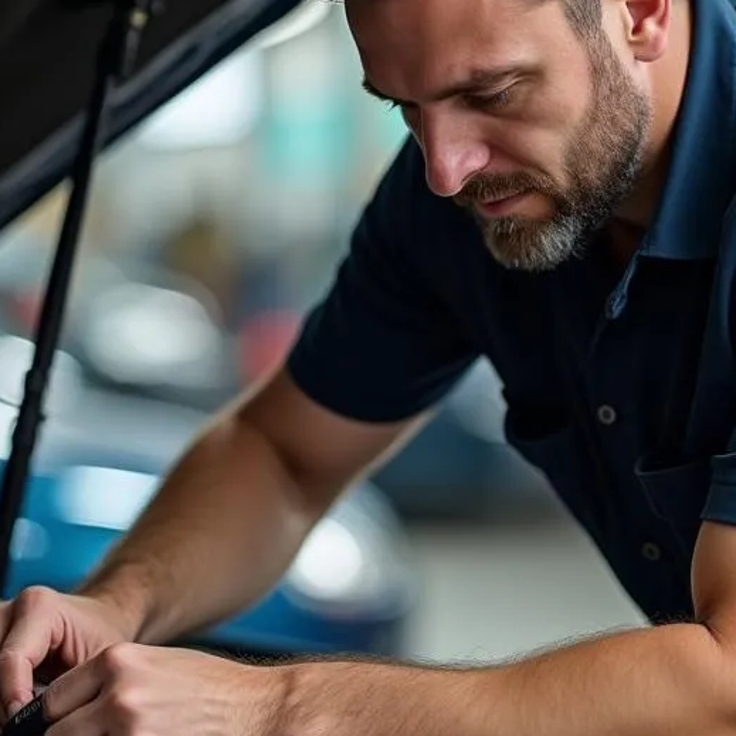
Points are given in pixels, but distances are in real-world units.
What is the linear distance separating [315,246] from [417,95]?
42.0ft

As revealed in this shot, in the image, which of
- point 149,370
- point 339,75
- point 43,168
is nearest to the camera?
point 43,168

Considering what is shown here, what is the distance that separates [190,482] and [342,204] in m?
13.2

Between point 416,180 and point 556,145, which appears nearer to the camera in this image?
point 556,145

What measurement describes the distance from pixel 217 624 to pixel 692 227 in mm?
623

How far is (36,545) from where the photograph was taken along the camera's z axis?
3.55 meters

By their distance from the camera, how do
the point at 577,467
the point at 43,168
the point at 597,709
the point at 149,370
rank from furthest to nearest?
the point at 149,370 > the point at 43,168 > the point at 577,467 > the point at 597,709

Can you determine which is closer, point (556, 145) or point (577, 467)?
point (556, 145)

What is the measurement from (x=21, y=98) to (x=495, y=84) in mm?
649

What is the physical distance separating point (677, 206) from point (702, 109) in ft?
0.26

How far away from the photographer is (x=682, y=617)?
1.46 meters

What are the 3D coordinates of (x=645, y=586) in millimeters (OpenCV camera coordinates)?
(236, 186, 1550)

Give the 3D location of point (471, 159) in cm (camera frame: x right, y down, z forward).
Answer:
(7, -15, 132)

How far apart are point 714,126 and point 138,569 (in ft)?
2.07

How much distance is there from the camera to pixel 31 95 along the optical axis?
1.78m

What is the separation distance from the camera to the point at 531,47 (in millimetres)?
1277

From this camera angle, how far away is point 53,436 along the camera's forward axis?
4086mm

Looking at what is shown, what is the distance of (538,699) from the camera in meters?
1.13

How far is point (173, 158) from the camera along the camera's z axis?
17.3 m

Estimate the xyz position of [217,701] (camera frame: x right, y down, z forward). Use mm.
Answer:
(-93, 206, 1135)

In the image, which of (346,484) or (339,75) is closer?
(346,484)

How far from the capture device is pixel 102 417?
462 cm

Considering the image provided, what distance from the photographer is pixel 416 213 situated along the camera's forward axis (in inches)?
66.2
